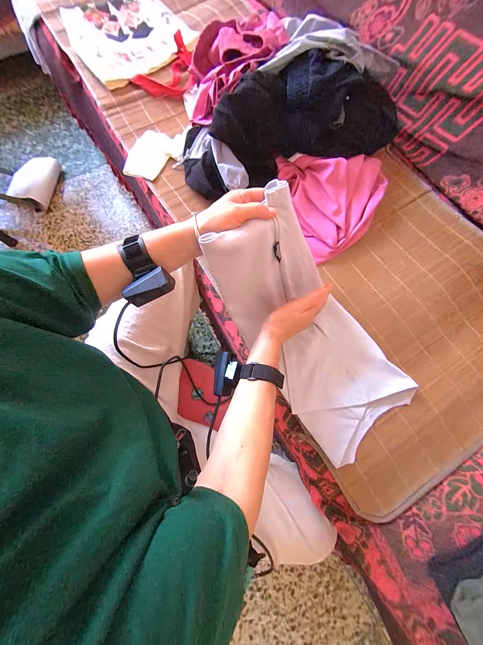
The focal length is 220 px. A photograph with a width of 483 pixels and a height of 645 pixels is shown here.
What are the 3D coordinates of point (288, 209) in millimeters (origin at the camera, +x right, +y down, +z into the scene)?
(70, -166, 324)

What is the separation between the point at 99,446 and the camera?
21.7 centimetres

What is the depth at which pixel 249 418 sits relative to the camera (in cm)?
28.4

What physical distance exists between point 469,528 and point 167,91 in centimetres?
117.1

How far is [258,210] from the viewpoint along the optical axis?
11.92 inches

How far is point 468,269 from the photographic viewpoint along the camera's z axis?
48.6 cm

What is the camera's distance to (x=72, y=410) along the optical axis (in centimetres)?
22.3

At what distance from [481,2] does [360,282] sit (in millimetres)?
554

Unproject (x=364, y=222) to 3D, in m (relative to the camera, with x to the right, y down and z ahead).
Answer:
(0.281, -0.229, 0.505)

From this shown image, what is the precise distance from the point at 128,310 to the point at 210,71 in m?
0.636

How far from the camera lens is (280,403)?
449mm

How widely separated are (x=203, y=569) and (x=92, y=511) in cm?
9.3

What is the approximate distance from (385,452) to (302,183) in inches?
22.93

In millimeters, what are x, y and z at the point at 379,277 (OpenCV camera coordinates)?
(313, -103, 500)

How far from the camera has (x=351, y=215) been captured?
503 mm

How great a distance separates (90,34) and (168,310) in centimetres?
84.6

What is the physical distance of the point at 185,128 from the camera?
1.962 ft

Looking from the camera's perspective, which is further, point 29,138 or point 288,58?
point 29,138

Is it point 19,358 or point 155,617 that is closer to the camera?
point 155,617

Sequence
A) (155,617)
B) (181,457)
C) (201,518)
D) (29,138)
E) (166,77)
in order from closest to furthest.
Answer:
(155,617) < (201,518) < (181,457) < (166,77) < (29,138)

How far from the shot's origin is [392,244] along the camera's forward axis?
52.3 cm

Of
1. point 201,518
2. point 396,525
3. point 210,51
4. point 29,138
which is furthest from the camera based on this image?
point 29,138

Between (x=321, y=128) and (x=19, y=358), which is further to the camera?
(x=321, y=128)
